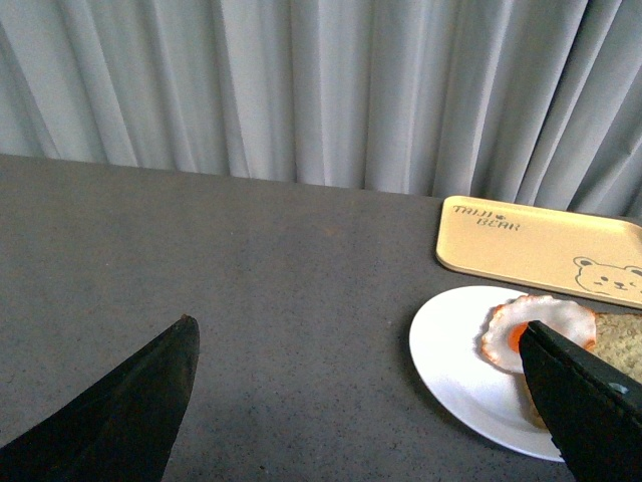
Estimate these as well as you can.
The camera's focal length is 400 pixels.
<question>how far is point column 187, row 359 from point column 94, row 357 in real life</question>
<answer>36.7 cm</answer>
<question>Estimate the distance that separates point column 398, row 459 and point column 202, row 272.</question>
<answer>32.7 cm</answer>
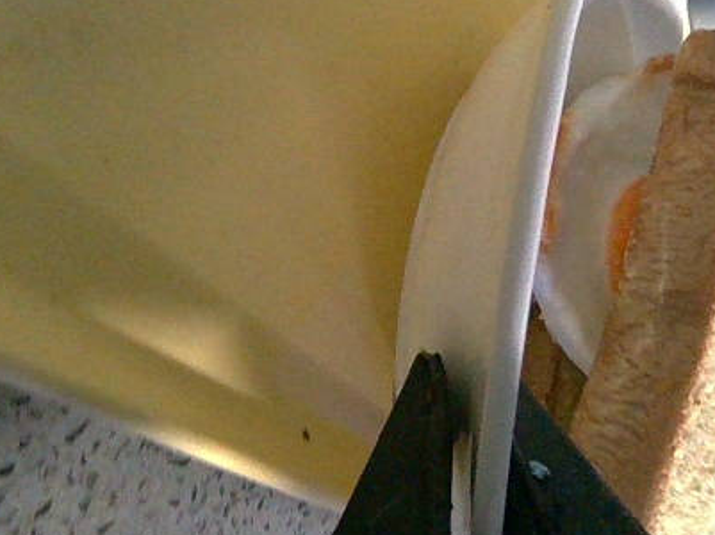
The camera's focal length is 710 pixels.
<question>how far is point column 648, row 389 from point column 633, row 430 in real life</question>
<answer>0.7 cm</answer>
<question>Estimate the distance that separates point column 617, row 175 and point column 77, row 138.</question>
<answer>9.7 cm</answer>
